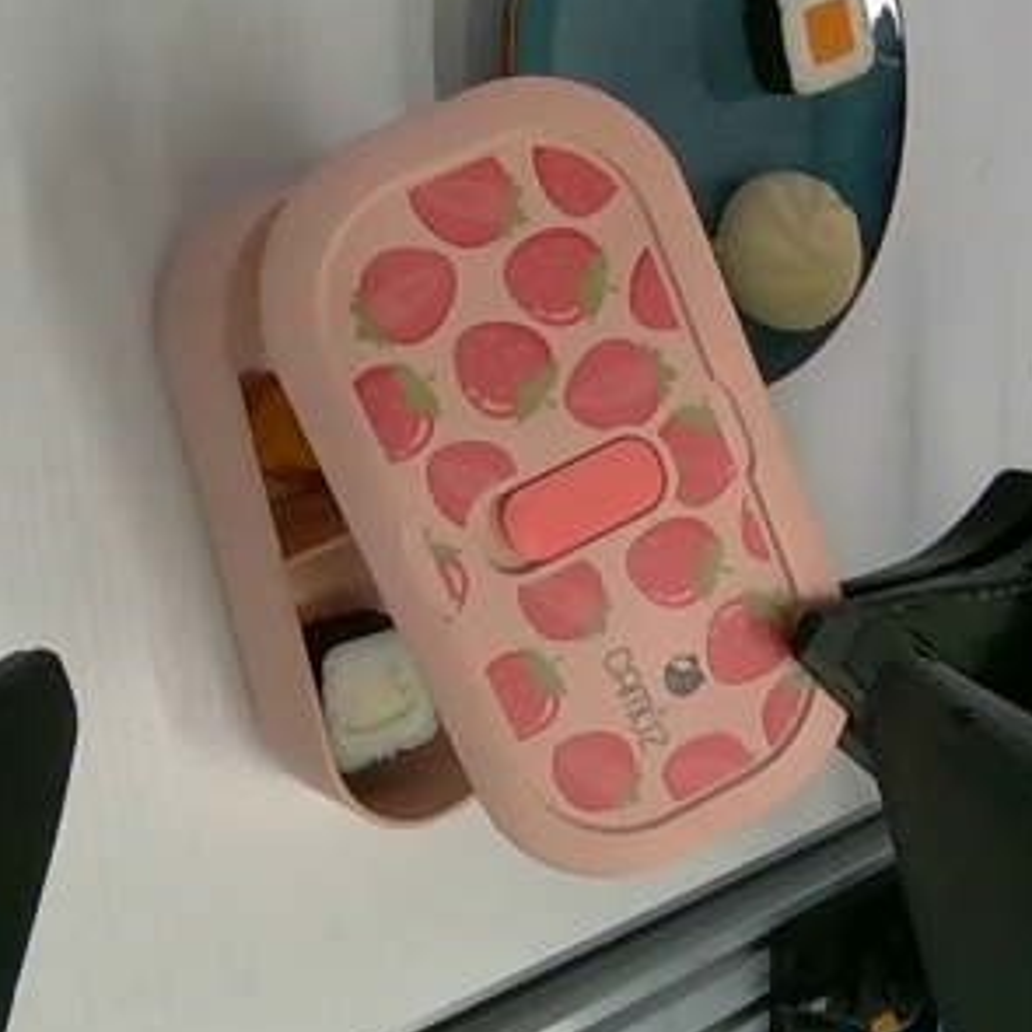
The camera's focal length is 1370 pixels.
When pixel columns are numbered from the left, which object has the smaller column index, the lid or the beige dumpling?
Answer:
the lid
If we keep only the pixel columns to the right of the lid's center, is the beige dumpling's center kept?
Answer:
yes
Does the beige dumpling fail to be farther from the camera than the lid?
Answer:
no
